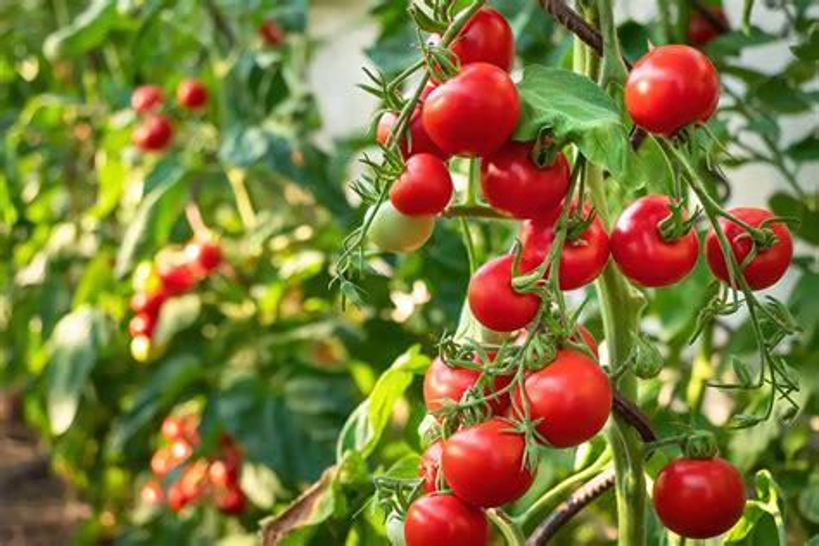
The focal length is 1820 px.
What's the depth of the ripe red tomato at x=567, y=399 in this frame?
(A) 42.5 cm
(B) 81.2 cm
-> B
Any idea how wide the green stem at x=562, y=489 is?
-> 0.7 cm
Do you know how wide the ripe red tomato at x=567, y=399 is?
(A) 8.7 cm
(B) 34.5 cm
(C) 17.4 cm
(D) 4.4 cm
-> D
What depth does the camera see the tomato leaf at x=576, y=120 at?
(A) 164.4 cm
(B) 330.8 cm
(C) 81.7 cm
-> C
So how far away from us is the cluster of tomatoes at x=166, y=289 in this picture?
(A) 186.5 cm
(B) 93.8 cm
-> A
Give an estimate of the distance between the green leaf at x=71, y=363 and the cluster of tomatoes at x=166, y=289.
(A) 14.5 cm
(B) 28.7 cm
-> A
Looking at this photo, what's the depth of the green leaf at x=71, y=363?
(A) 94.4 cm
(B) 22.8 cm
(C) 46.4 cm
(D) 192.1 cm
-> D
